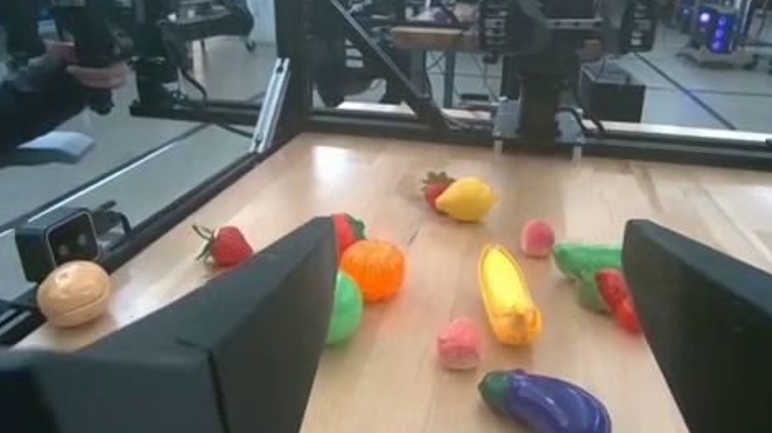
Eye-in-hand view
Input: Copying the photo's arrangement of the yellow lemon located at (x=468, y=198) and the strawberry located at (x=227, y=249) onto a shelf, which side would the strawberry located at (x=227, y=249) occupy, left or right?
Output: left
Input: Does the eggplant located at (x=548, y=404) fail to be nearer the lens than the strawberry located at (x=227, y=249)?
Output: no
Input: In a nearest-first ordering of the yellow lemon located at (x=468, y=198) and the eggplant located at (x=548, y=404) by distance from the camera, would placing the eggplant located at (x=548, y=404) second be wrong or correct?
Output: wrong
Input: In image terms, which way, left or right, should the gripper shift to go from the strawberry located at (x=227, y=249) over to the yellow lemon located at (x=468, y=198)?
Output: right
